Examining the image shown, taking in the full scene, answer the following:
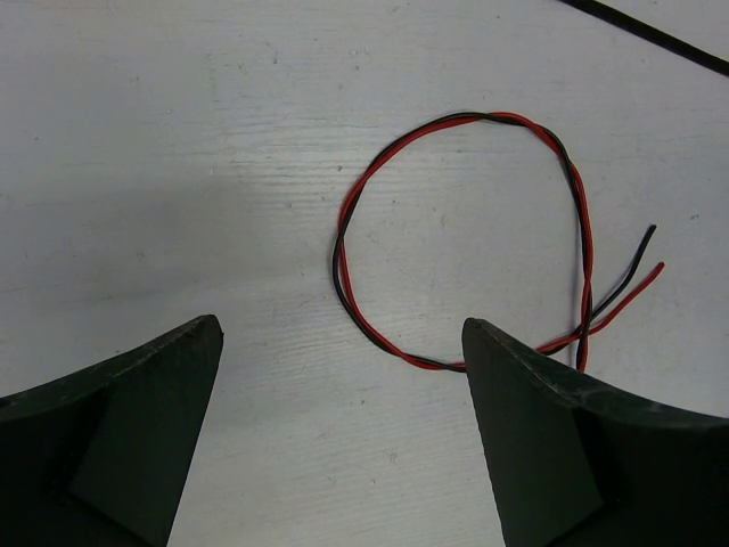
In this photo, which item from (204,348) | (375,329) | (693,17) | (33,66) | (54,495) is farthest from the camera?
(693,17)

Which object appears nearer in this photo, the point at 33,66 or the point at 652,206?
the point at 33,66

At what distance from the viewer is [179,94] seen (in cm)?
21.8

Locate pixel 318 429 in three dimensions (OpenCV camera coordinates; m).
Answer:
(-0.022, 0.090, 0.267)

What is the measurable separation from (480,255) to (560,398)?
202 millimetres

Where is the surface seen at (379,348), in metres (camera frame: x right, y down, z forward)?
(0.014, 0.042, 0.269)

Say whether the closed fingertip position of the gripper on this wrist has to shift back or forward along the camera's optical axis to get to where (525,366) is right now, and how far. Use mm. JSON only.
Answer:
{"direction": "back", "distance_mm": 50}

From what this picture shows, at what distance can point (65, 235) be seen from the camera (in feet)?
0.708

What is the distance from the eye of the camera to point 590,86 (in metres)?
0.276

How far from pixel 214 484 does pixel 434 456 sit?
13.7cm

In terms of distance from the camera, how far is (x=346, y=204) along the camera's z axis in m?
0.246

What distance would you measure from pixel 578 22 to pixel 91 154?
283 mm

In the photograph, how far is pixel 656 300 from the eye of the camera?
31.8 centimetres

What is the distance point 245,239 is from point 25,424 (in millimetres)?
178

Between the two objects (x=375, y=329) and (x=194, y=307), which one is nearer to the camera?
(x=194, y=307)

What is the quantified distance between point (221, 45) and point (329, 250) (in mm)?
117

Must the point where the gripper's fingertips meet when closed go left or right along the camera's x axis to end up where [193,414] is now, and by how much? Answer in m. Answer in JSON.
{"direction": "left", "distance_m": 0.042}

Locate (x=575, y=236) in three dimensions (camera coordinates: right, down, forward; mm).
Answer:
(144, -27, 292)

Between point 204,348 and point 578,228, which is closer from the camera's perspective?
point 204,348

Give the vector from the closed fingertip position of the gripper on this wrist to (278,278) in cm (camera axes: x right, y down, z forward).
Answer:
(-3.7, -1.6, 9.7)

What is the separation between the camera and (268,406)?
0.256 meters

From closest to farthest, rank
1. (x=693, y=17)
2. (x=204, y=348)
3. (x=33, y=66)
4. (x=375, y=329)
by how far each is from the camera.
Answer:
(x=204, y=348)
(x=33, y=66)
(x=375, y=329)
(x=693, y=17)

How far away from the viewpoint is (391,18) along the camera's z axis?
0.239 metres

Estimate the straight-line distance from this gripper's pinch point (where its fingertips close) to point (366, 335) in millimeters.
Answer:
116

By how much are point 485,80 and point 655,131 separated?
5.14 inches

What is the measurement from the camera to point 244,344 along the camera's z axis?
24.7 centimetres

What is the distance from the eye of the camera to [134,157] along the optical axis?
0.218 meters
